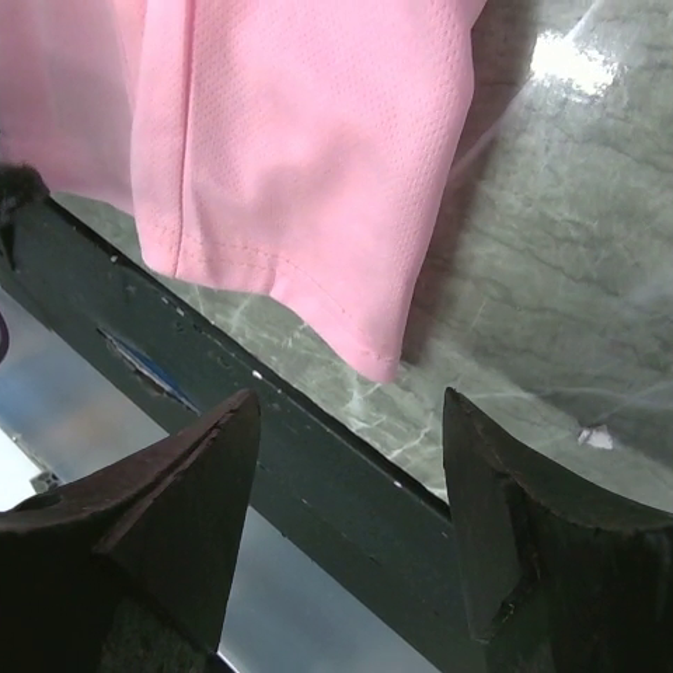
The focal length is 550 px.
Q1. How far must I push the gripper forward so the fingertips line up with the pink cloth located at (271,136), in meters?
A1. 0.055 m

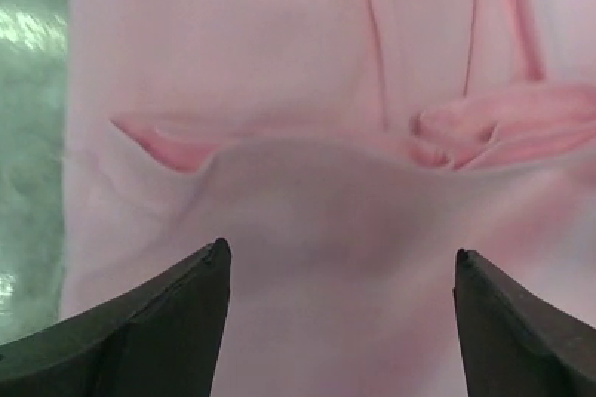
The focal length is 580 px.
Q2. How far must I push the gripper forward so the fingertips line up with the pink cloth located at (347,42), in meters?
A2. 0.103 m

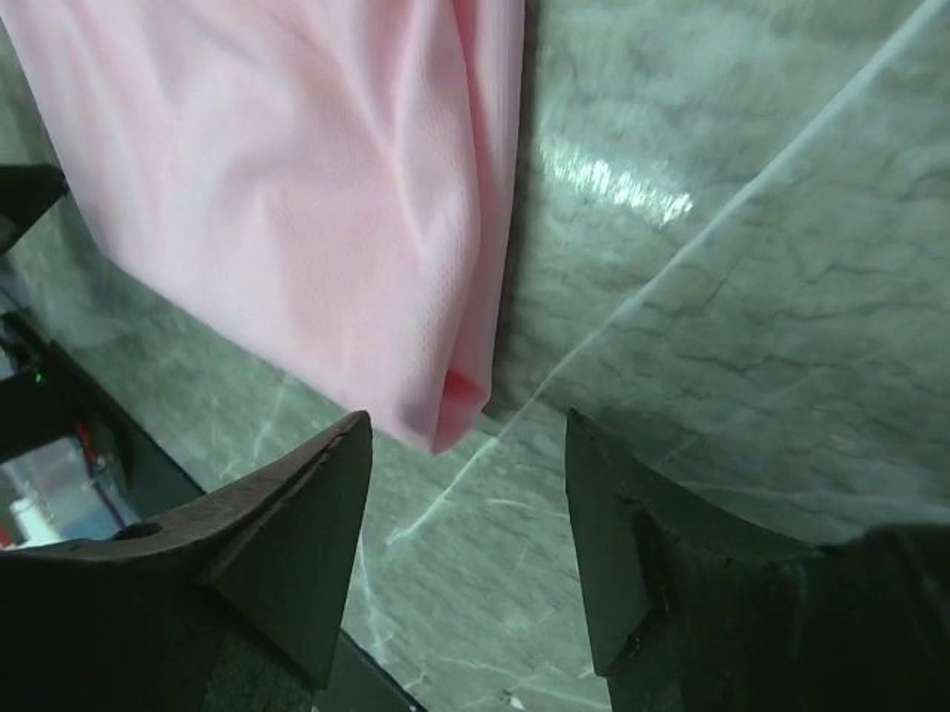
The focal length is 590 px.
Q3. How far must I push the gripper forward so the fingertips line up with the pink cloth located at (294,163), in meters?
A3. 0.059 m

